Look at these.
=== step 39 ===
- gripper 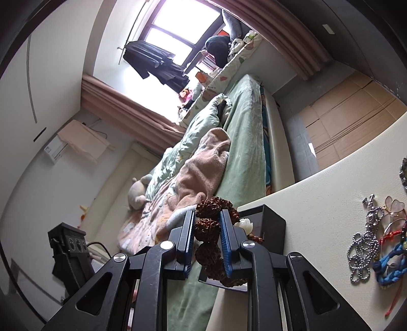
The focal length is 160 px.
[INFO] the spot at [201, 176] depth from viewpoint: 500 mm.
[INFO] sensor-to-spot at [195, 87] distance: 2126 mm.
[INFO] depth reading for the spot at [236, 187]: 406 mm.
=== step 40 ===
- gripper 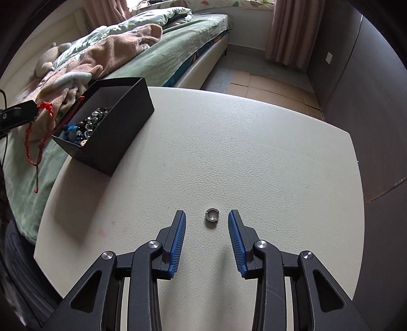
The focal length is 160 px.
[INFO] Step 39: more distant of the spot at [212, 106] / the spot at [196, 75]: The spot at [196, 75].
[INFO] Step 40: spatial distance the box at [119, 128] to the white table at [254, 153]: 156 mm.
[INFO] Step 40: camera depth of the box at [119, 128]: 154 mm.
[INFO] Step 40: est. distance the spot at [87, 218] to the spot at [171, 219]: 106 mm.
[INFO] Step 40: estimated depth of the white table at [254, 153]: 170 mm.
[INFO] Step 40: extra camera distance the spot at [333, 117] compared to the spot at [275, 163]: 508 mm.
